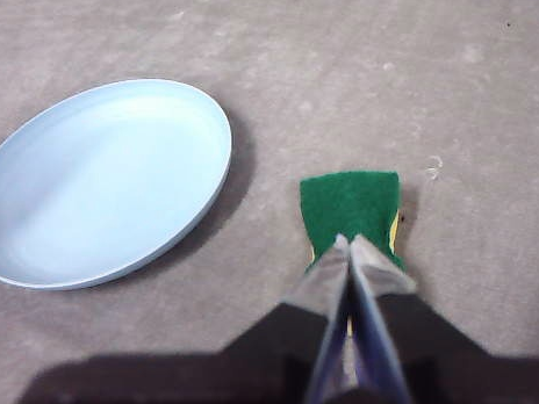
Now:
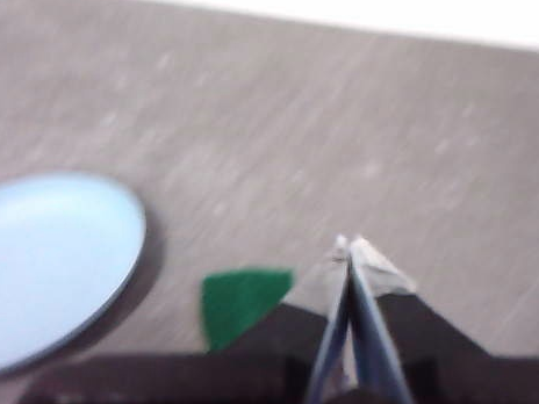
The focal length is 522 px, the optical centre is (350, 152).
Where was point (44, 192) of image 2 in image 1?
[123, 97]
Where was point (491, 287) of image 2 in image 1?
out of view
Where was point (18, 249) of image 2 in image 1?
[105, 157]
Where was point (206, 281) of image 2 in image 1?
[302, 185]
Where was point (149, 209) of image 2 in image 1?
[232, 109]
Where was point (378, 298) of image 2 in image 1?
on the gripper
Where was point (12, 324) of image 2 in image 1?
[110, 234]
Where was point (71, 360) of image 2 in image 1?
[174, 269]
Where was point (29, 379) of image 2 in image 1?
[135, 289]
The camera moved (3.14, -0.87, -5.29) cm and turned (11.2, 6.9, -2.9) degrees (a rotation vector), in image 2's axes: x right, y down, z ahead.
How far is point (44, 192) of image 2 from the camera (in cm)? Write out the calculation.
Same point in image 1: (123, 97)
Lens distortion: small
Without the rotation = (123, 97) rotated by (-11.2, -6.9, 2.9) degrees = (45, 185)
Parallax in y = 185 - 192 = -7 px, too small to triangulate
Depth ~ 48.5 cm
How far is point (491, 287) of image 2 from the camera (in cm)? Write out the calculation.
Same point in image 1: out of view, so can't triangulate
Depth ~ 41.8 cm
